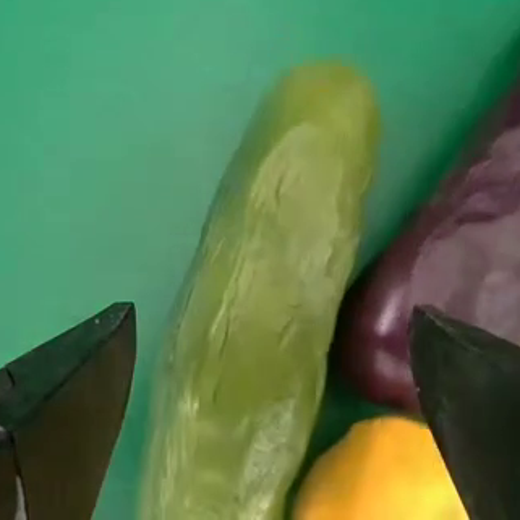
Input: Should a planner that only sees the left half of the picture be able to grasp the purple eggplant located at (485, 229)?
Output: no
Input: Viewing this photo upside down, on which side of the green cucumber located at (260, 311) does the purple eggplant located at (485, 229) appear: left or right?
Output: left
